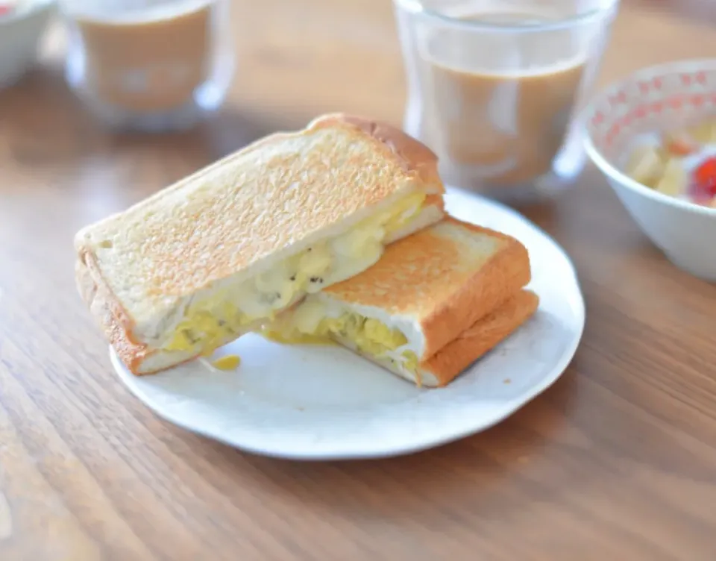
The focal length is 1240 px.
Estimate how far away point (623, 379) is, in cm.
46.1
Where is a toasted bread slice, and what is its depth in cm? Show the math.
Location: (253, 236)
Opposite edges: (92, 311), (429, 153)
Size in the image = sqrt((429 - 92)^2 + (311 - 153)^2) = 372 px
Real size ≈ 14.6 cm
Depth = focal length * real size / size in the image = 1240 * 14.6 / 372 = 48.7 cm
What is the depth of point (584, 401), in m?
0.452
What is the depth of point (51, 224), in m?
0.567
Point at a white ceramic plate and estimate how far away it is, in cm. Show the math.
Location: (364, 392)
Opposite edges: (170, 421), (580, 321)
Size in the image = sqrt((580 - 170)^2 + (421 - 321)^2) = 422 px
Real size ≈ 15.4 cm
Depth = focal length * real size / size in the image = 1240 * 15.4 / 422 = 45.3 cm
